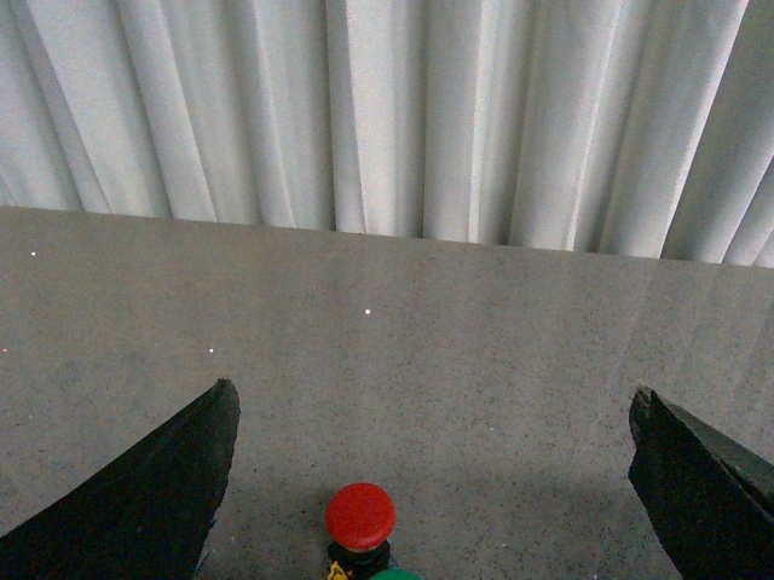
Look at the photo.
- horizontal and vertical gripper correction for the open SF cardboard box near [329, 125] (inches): not in frame
- end effector approach offset of the red button (inches): 3.5
